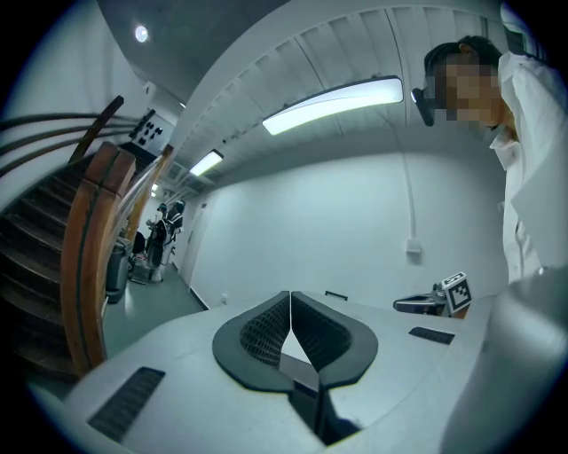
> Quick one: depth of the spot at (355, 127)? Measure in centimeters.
121
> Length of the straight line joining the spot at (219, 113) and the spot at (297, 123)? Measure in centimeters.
116
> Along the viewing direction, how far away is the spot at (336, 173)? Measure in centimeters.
123
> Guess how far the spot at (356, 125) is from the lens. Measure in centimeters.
118
